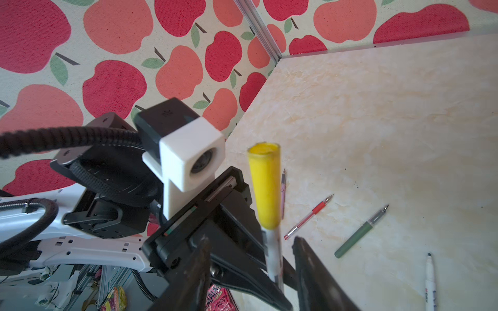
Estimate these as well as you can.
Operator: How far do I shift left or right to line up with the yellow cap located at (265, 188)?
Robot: Right 0.006 m
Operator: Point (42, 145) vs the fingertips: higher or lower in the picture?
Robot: Higher
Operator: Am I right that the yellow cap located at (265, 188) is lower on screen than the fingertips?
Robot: No
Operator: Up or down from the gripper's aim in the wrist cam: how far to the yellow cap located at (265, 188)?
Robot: Up 0.044 m
